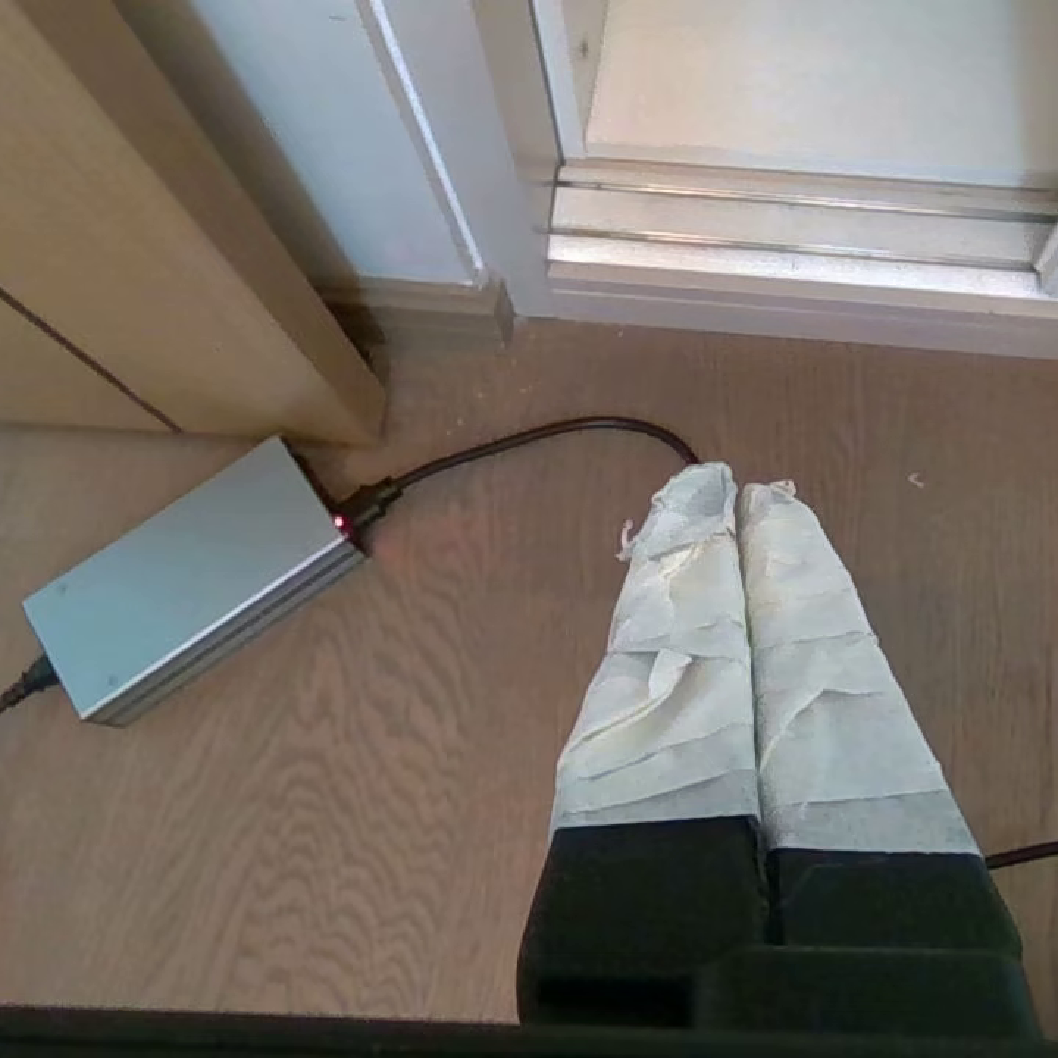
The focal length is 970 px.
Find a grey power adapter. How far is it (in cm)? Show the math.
Pixel: (240, 553)
Opposite edges: (58, 673), (322, 500)
Apparent span = sqrt((322 - 58)^2 + (673 - 500)^2) = 316 px
Physical span ≈ 21.0 cm
Distance = focal length * physical span / apparent span = 970 * 21.0 / 316 = 64.5 cm
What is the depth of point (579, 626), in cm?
69.6
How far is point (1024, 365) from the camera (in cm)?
74.5
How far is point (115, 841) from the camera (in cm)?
66.6
